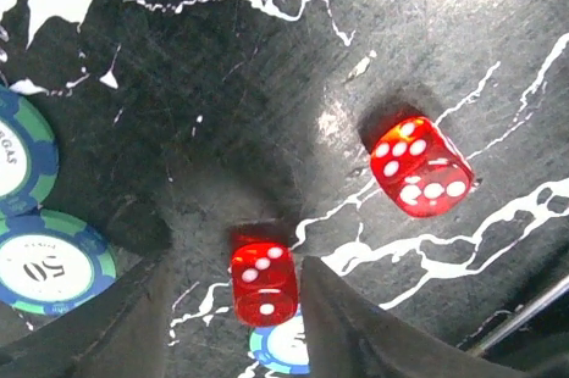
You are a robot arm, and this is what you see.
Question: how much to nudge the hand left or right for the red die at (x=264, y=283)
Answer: I'd say 0.8 cm to the right.

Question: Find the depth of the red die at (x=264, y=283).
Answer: Estimated at 14.4 cm.

